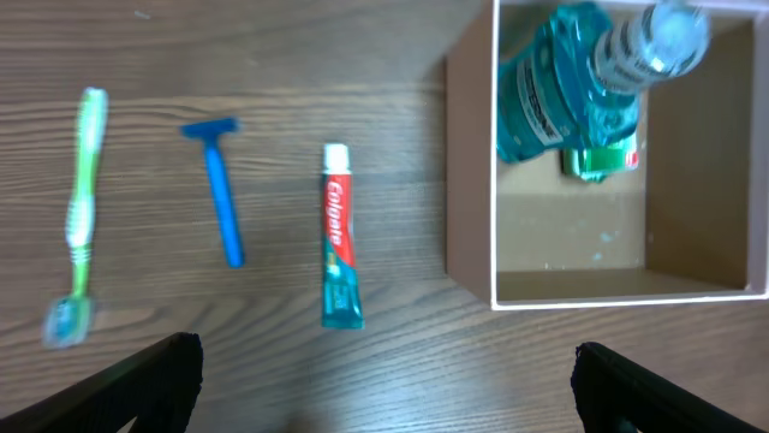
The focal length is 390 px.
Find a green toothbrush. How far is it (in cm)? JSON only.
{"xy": [67, 322], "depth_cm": 27.6}
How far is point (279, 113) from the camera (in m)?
0.307
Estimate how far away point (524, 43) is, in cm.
26.2
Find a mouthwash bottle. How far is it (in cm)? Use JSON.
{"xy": [578, 77], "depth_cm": 19.6}
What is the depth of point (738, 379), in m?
0.367
